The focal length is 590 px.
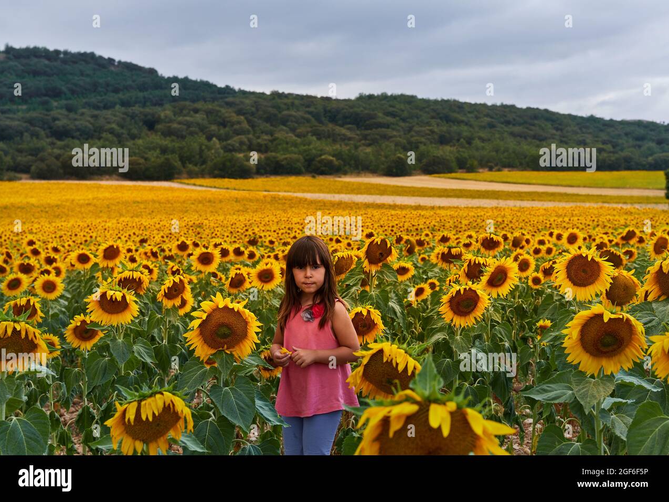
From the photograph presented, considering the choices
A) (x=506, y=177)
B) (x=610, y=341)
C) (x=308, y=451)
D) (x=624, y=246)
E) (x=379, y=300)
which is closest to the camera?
(x=610, y=341)

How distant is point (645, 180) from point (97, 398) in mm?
67262

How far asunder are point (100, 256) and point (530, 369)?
5.35 metres

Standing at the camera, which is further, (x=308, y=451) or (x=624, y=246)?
(x=624, y=246)

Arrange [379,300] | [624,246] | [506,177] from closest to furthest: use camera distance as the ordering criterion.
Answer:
[379,300]
[624,246]
[506,177]

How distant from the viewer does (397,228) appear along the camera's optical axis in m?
15.5

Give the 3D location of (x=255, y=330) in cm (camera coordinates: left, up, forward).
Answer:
(43, -43, 319)

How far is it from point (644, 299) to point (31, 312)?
4.09 metres

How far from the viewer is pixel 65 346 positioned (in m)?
5.31

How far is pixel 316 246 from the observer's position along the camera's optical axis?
3.39m

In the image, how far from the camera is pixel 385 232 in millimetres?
13565

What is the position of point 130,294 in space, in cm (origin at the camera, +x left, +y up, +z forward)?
(154, -33, 444)

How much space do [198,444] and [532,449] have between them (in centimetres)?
322

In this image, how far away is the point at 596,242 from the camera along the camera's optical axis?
876 centimetres

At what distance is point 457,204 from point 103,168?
46.2 meters

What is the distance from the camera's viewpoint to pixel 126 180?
6273 cm

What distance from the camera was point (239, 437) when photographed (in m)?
4.53

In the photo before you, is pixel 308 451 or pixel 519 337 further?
pixel 519 337

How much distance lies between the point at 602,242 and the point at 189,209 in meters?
24.2

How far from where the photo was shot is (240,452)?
3600 mm

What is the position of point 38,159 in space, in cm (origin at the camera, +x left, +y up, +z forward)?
(3222, 997, 6390)

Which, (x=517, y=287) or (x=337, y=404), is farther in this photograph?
(x=517, y=287)

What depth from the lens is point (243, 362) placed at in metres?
3.22
